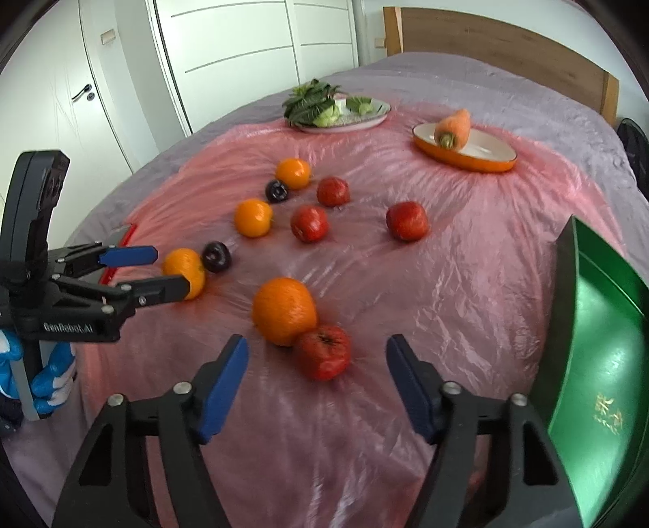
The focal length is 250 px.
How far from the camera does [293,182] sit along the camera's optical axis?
26.3cm

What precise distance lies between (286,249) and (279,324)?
0.082 meters

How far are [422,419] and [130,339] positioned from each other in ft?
0.724

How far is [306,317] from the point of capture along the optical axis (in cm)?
14.4

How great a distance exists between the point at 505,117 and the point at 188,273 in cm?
72.9

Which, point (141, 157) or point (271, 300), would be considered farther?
point (141, 157)

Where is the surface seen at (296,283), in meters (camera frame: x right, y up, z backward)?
(-0.012, -0.007, -0.151)

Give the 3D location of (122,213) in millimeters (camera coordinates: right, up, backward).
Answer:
(-340, 104, -331)

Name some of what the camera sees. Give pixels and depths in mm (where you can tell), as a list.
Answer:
- green tray (563, 309)
- red fruit (324, 359): 125 mm

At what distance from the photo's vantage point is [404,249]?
0.584 ft

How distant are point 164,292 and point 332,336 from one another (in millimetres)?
108

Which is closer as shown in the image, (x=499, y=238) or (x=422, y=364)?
(x=422, y=364)

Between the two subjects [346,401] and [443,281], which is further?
[443,281]

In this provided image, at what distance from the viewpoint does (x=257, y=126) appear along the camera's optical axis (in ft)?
1.281

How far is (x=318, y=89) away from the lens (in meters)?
0.353

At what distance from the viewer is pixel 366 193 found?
0.237 m

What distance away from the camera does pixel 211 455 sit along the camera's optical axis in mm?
107

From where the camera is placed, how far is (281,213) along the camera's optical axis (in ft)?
0.800
